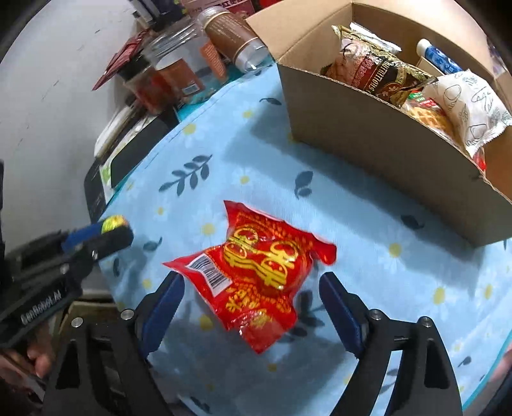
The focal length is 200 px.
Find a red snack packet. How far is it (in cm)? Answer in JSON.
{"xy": [256, 282], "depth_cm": 12.5}
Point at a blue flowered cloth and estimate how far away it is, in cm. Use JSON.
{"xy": [256, 154], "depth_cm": 18.2}
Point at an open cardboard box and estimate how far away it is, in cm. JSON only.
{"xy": [368, 134], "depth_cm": 10.5}
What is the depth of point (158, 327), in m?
0.075
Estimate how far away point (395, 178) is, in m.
0.124
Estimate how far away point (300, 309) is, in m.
0.137
